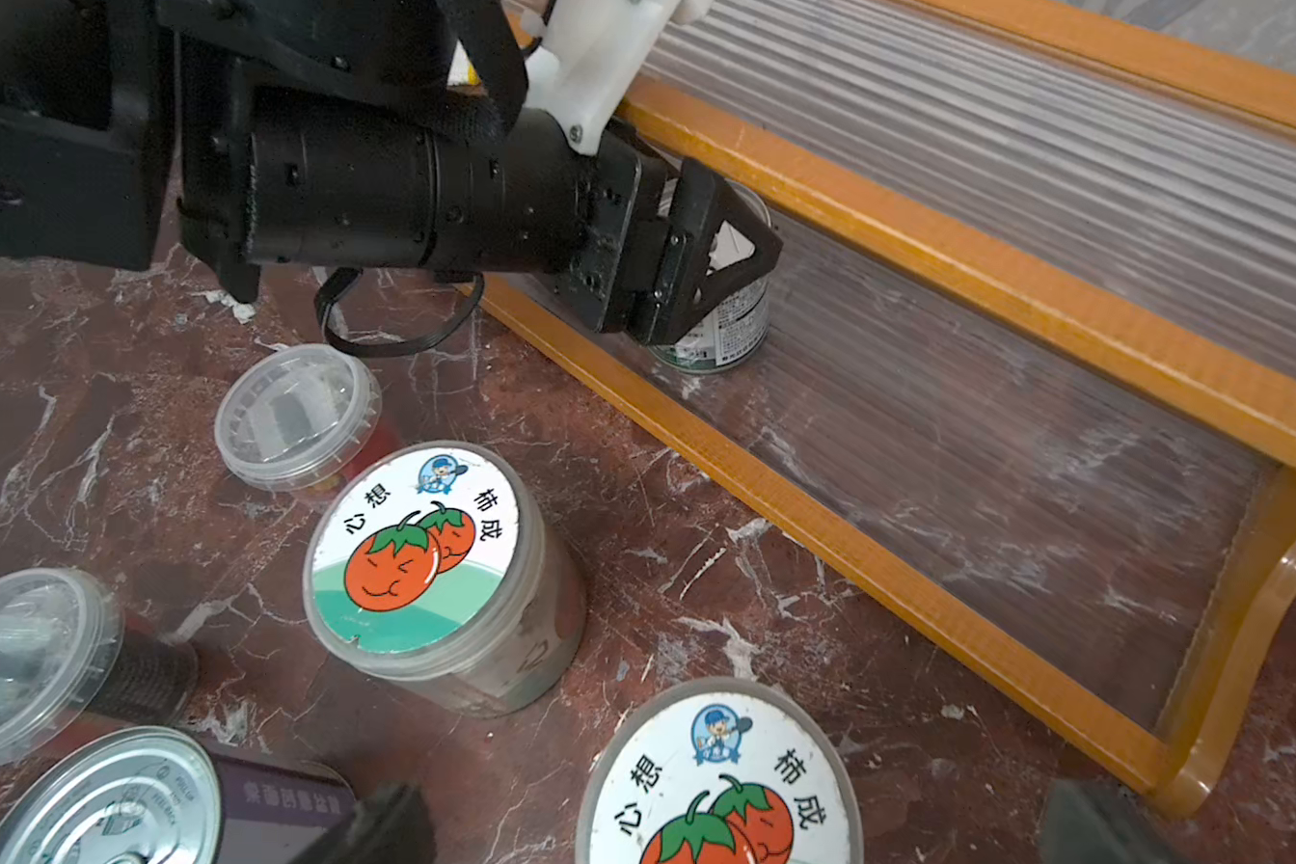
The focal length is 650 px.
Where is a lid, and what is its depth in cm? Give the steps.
Pixel: (719, 840)
Opposite edges: (577, 844), (861, 844)
Size in the image = 861 - 577 = 284 px
Real size ≈ 8.2 cm
Depth = focal length × real size / size in the image = 650 × 8.2 / 284 = 18.8 cm
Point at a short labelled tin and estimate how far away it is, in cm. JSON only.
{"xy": [153, 828], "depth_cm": 20.2}
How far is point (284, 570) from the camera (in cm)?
33.1
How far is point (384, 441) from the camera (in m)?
0.32
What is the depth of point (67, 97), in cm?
15.0
